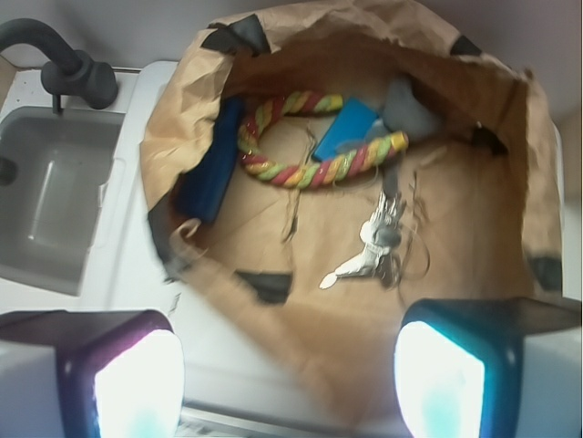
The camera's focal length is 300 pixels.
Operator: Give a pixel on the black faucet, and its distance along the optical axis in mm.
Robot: (68,63), 250 millimeters
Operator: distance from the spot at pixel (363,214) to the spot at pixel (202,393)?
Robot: About 198 millimeters
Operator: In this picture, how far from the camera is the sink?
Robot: About 353 millimeters
